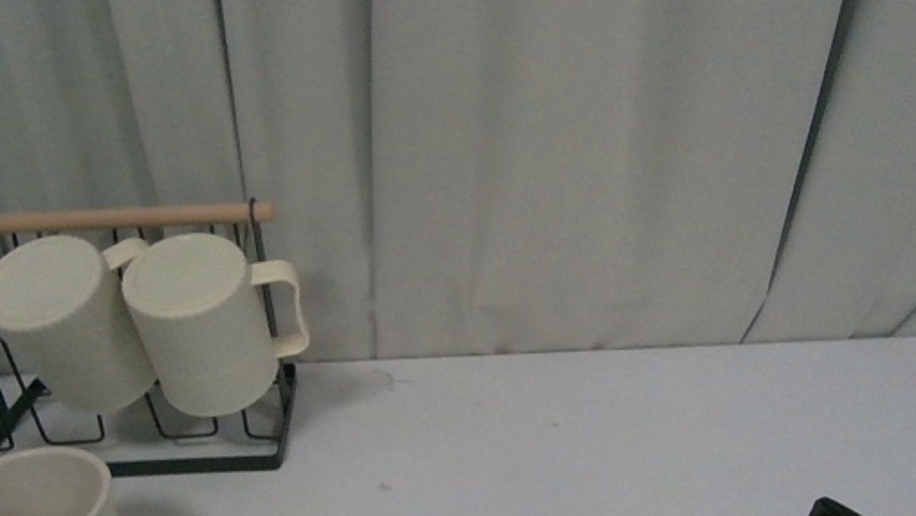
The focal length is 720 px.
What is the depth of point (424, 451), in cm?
53.8
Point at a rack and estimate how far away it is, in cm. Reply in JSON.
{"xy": [237, 219], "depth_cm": 48.0}
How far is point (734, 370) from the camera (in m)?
0.628
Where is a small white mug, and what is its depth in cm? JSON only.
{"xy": [49, 296], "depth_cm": 41.9}
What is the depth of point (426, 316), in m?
0.624
